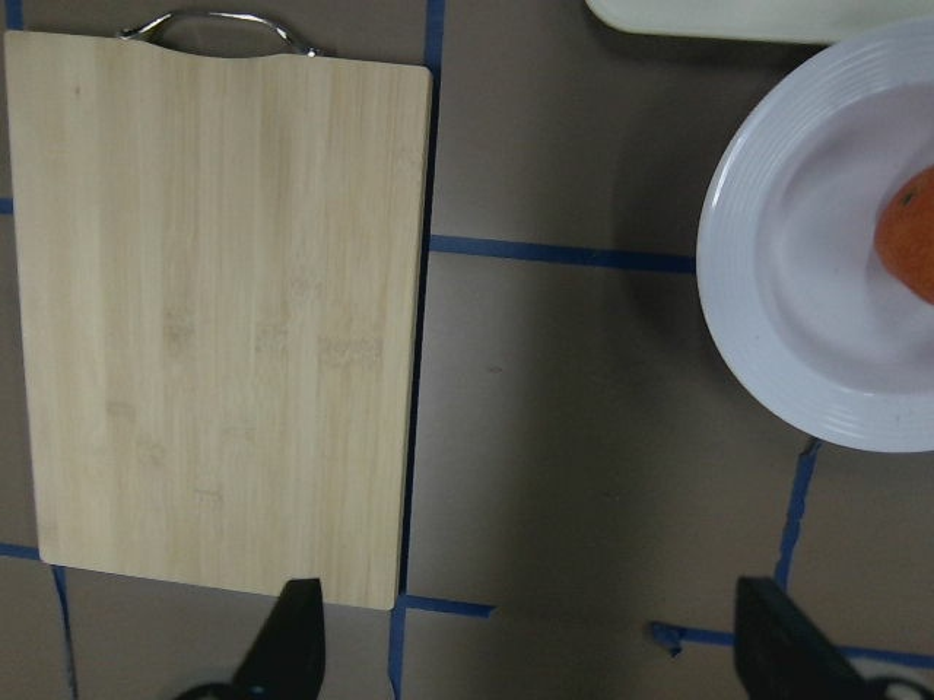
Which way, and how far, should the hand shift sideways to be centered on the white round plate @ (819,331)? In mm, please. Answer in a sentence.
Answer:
In the left-right direction, the white round plate @ (819,331) is displaced from the claw by 184 millimeters right.
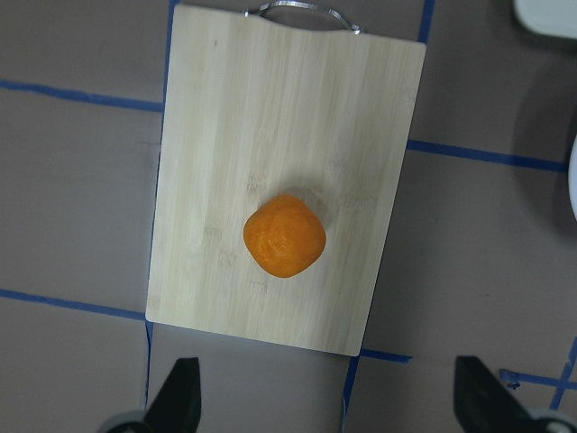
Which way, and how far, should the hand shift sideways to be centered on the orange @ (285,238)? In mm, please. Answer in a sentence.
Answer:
In the left-right direction, the orange @ (285,238) is displaced from the claw by 18 millimeters left.
